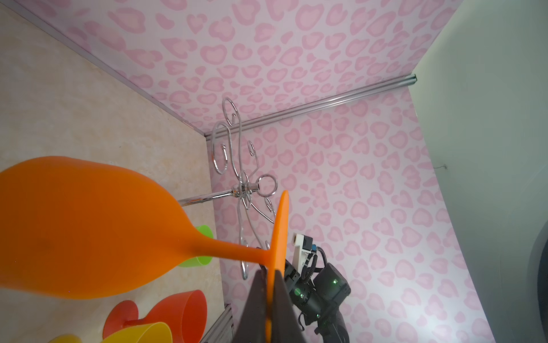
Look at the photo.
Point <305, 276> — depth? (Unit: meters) Approx. 0.478 meters.
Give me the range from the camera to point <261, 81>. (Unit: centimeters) Approx. 67.7 centimeters.
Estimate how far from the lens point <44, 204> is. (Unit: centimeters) Approx. 8.4 centimeters.
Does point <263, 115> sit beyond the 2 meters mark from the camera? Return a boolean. False
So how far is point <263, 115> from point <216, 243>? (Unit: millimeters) Approx. 849 millimeters.
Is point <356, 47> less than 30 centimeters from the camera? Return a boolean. False
